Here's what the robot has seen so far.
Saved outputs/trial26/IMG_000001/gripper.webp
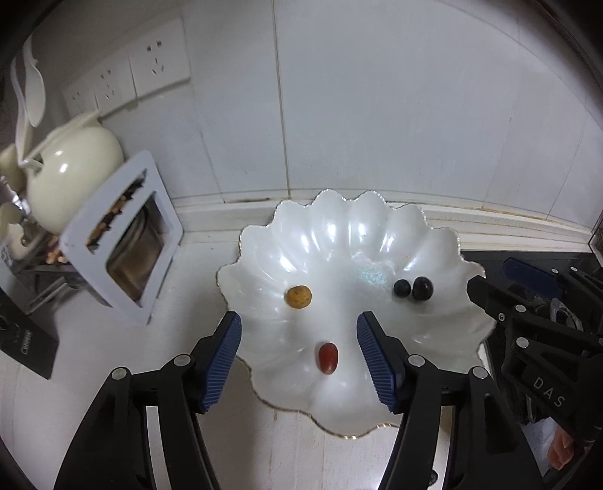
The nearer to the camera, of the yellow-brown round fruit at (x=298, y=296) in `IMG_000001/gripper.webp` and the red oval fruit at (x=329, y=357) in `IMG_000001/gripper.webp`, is the red oval fruit.
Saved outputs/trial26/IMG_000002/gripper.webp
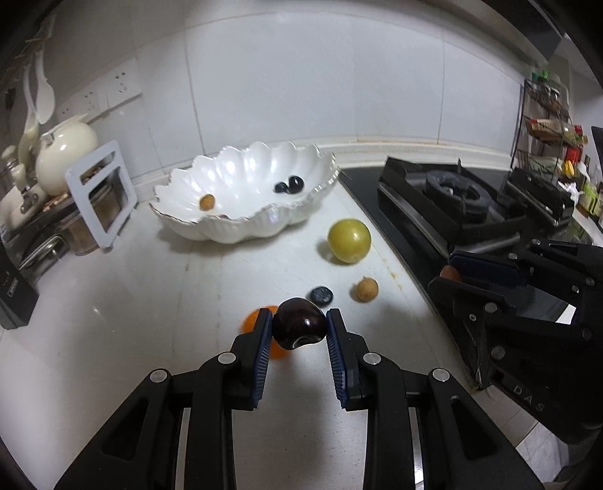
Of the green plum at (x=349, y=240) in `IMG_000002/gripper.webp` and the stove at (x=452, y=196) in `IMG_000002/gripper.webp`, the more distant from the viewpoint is the stove.
